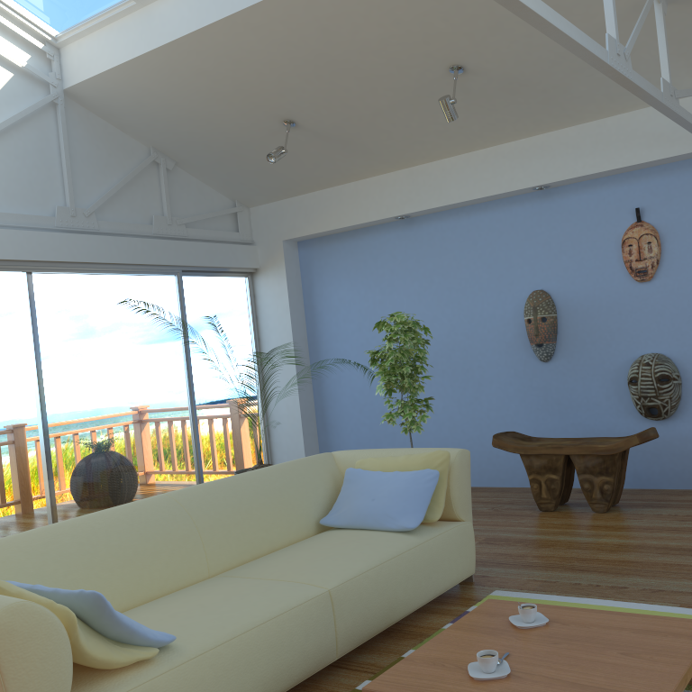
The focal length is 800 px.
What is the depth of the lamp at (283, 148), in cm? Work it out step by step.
Edges: (293, 120), (271, 164)
Physical size ≈ 35.1 cm
Size in pixels = √((293 − 271)² + (164 − 120)²) = 49 px
Depth = focal length × physical size ÷ size in pixels = 800 × 35.1 ÷ 49 = 573.1 cm
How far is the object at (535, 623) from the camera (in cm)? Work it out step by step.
Edges: (510, 623), (547, 618)
Physical size ≈ 12.4 cm
Size in pixels = √((547 − 510)² + (623 − 618)²) = 37 px
Depth = focal length × physical size ÷ size in pixels = 800 × 12.4 ÷ 37 = 268.1 cm
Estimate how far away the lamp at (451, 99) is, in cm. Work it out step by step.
Edges: (454, 65), (448, 123)
Physical size ≈ 36.5 cm
Size in pixels = √((454 − 448)² + (123 − 65)²) = 58 px
Depth = focal length × physical size ÷ size in pixels = 800 × 36.5 ÷ 58 = 503.4 cm
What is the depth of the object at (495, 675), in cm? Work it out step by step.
Edges: (467, 671), (510, 670)
Physical size ≈ 12.3 cm
Size in pixels = √((510 − 467)² + (671 − 670)²) = 43 px
Depth = focal length × physical size ÷ size in pixels = 800 × 12.3 ÷ 43 = 228.8 cm
